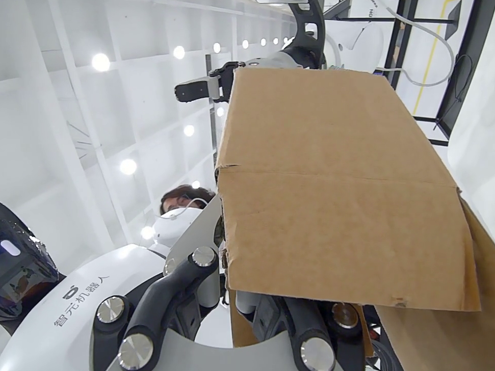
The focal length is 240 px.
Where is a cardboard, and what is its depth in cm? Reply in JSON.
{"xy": [338, 197], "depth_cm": 7.4}
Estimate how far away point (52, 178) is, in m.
3.241
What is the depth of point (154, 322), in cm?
6.8
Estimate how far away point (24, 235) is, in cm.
45.3
